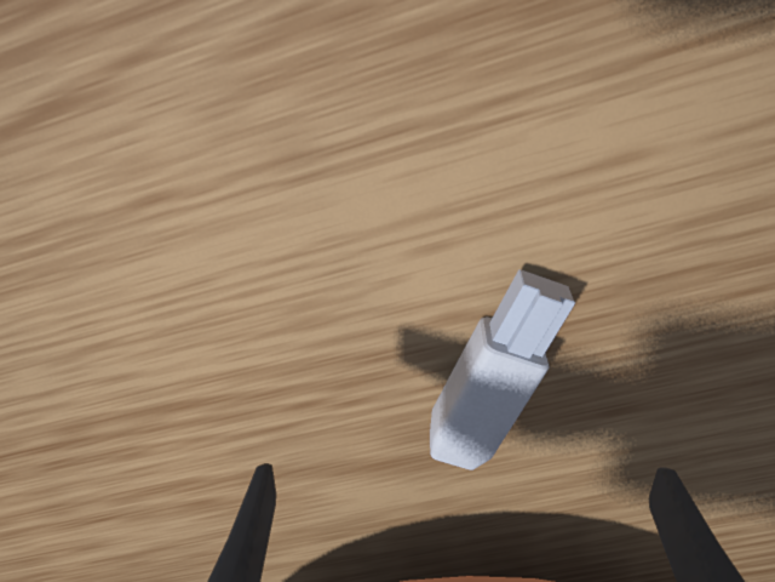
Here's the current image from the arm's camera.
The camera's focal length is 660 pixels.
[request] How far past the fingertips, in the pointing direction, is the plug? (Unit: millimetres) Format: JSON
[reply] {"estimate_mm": 33}
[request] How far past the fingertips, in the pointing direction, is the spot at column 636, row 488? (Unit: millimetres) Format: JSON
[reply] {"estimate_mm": 45}
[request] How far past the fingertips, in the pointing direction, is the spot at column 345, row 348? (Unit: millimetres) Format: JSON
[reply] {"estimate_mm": 47}
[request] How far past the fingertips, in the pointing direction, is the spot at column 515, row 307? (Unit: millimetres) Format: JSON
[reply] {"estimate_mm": 37}
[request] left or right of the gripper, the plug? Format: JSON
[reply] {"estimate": "right"}
